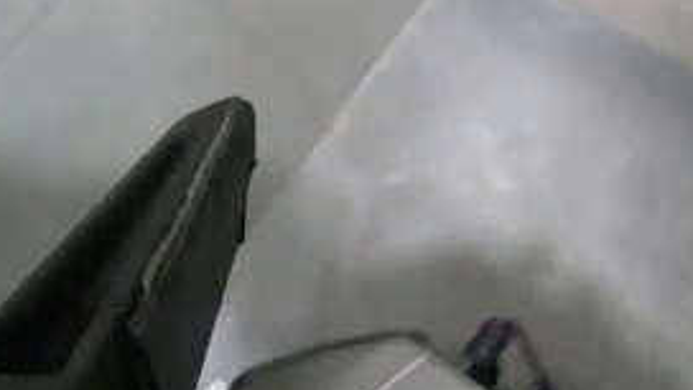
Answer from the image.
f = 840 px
Input: Would you say the surface at (615, 205) lies more than 50 centimeters from where the camera is? (yes/no)
Output: Yes
Input: Not the pixel distance, the real one: how far is the surface at (549, 44) from the surface at (638, 141)? A rough figure will do.
Output: About 16 centimeters
Input: Give me the depth of the surface at (638, 141). A rough figure will do.
Output: About 86 centimeters
Input: Which has more distance from the camera: the surface at (559, 375) or the surface at (329, 355)?
Output: The surface at (559, 375)
Input: For this image, determine the depth of the surface at (90, 189). A rough figure will do.
Output: About 83 centimeters
Input: need distance the surface at (329, 355) to the surface at (299, 52)
A rough figure will do.
Output: About 38 centimeters
Input: Please estimate how far the surface at (615, 205) lies from the surface at (559, 375). A rough figure will do.
Output: About 19 centimeters
Input: depth from camera for the surface at (299, 52)
A rough figure will do.
Output: About 93 centimeters
